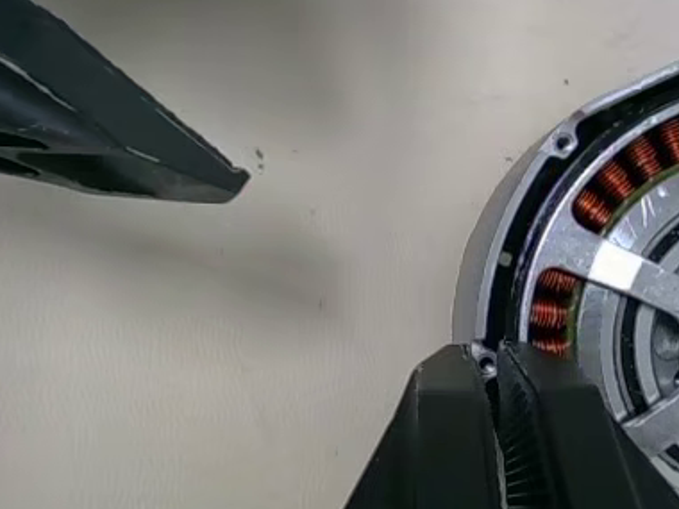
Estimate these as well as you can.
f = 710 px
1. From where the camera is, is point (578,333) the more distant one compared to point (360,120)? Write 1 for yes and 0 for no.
0
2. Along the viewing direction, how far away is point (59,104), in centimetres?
Looks like 8.0 centimeters.
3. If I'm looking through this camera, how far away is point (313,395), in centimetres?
12.4 centimeters.
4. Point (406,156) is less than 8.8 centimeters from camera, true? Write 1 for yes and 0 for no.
0
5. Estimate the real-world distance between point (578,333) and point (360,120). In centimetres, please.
5.8 centimeters
